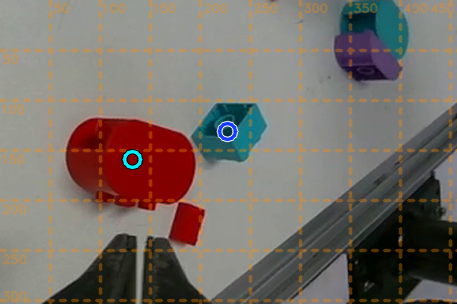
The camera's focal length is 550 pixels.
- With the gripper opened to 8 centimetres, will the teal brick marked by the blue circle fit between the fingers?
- yes
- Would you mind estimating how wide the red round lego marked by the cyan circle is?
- approx. 4.1 centimetres
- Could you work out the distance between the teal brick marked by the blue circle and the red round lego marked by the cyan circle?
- approx. 8.5 centimetres
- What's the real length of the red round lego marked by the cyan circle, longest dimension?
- approx. 6.8 centimetres
